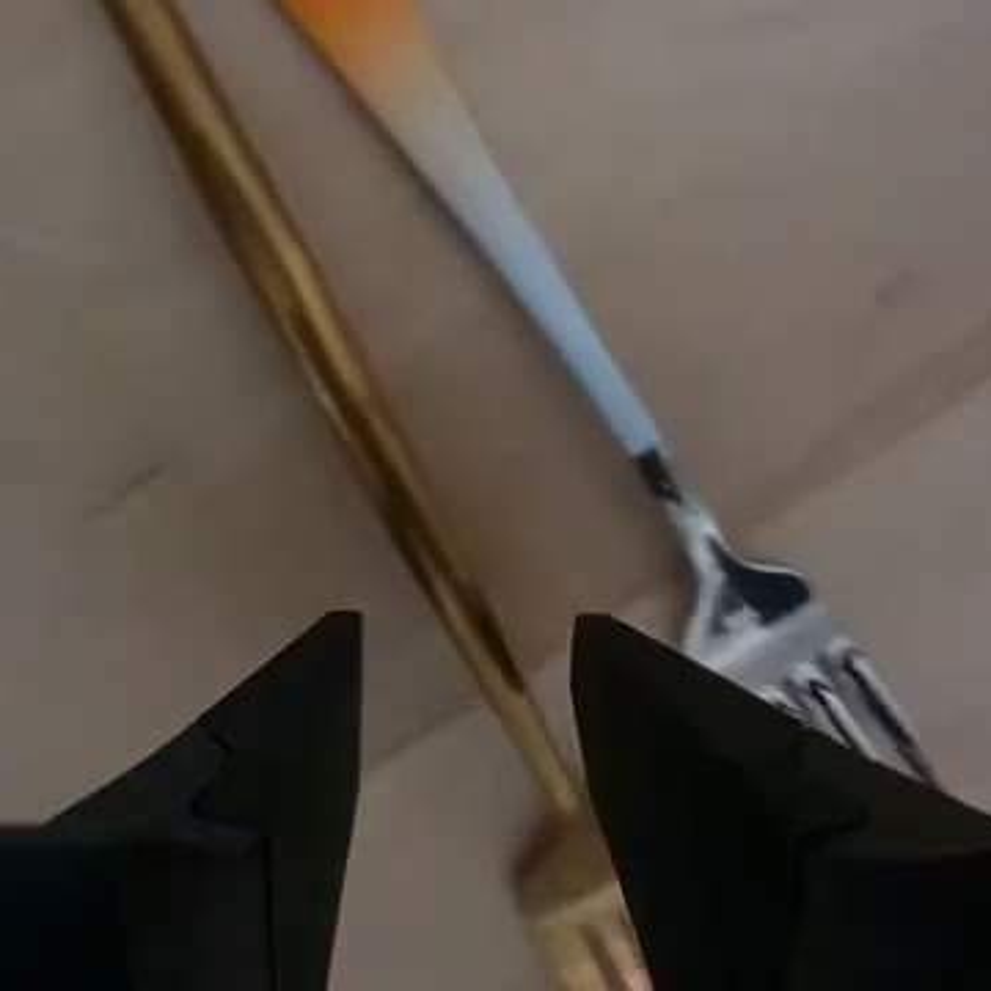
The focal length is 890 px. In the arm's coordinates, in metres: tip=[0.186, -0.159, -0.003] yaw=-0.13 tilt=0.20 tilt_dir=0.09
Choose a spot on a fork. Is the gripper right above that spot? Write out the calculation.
Fork: pixel (766, 637)
Where the gripper would land: (456, 622)
Error right in the picture ≈ 0.047 m
Error up in the picture ≈ -0.007 m
Picture right, in the arm's axes = (cos(yaw), sin(yaw)) = (cos(-0.13), sin(-0.13)) = (0.992, -0.130)
Picture up, in the arm's axes = (-sin(yaw), cos(yaw)) = (0.130, 0.992)
Move = error right × picture right + error up × picture up = 0.047 × (0.992, -0.130) + (-0.007) × (0.130, 0.992) = (0.046, -0.013) m
Target = tip + move = (0.186, -0.159) + (0.046, -0.013) = (0.232, -0.172) m
Length of the move = √(0.046² + (-0.013)²) = 0.048 m
Lined up (within 0.02 m)? 0.048 ≥ 0.02, so no
